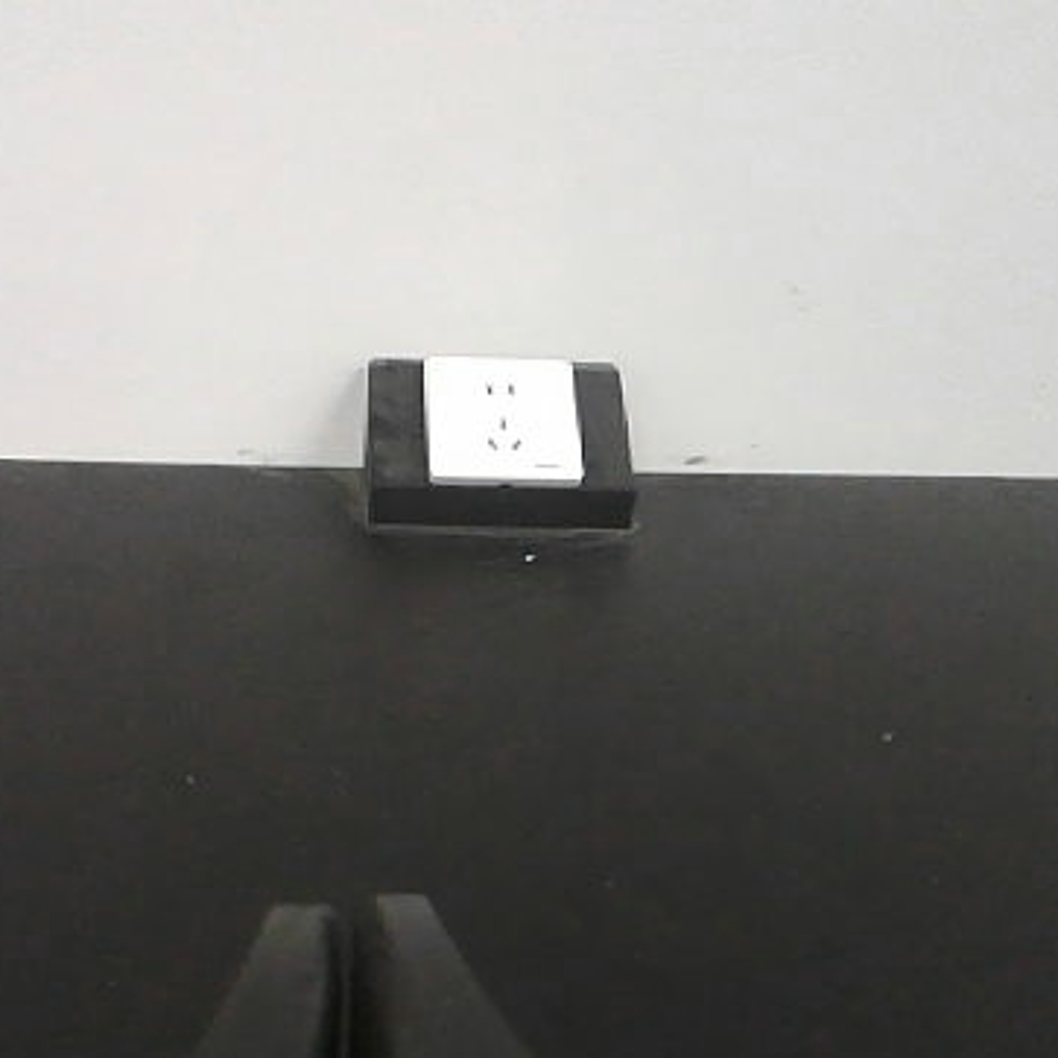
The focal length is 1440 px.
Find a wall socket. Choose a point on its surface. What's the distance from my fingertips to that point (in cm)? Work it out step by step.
Where the fingertips would meet: at (348, 997), depth: about 12.0 cm
Wall socket: at (498, 416), depth: about 80.6 cm
Ahead = object depth - fingertip depth = 80.6 - 12.0 = 68.6 cm
Right of the fingertips: about 8.5 cm
Down from the fingertips: about -15.4 cm
Total distance = sqrt(ahead^2 + right^2 + down^2) = sqrt(68.6^2 + 8.5^2 + (-15.4)^2) = 70.8 cm
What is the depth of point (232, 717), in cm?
60.8
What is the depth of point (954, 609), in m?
0.725
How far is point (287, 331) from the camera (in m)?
0.837
